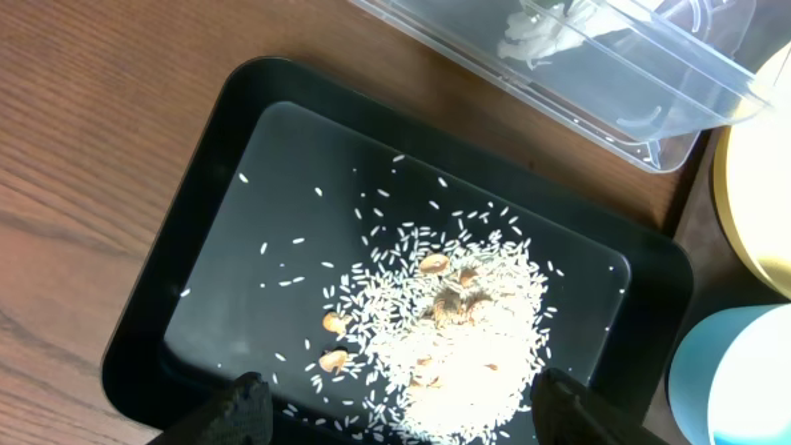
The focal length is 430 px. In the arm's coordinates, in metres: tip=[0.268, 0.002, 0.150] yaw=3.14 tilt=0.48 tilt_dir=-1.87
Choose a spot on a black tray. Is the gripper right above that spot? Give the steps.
Black tray: pixel (297, 133)
Spot straight below the gripper: (354, 299)
Gap right in the image ≈ -0.033 m
Gap up in the image ≈ 0.094 m
Image right, in the arm's axes = (cos(yaw), sin(yaw)) = (cos(3.14), sin(3.14)) = (-1.000, 0.002)
Image up, in the arm's axes = (-sin(yaw), cos(yaw)) = (-0.002, -1.000)
Move = gap right × image right + gap up × image up = -0.033 × (-1.000, 0.002) + 0.094 × (-0.002, -1.000) = (0.033, -0.094) m
Goal = tip + move = (0.268, 0.002) + (0.033, -0.094) = (0.301, -0.092) m
Length of the move = √(0.033² + (-0.094)²) = 0.100 m
Lined up (within 0.02 m)? 0.100 ≥ 0.02, so no
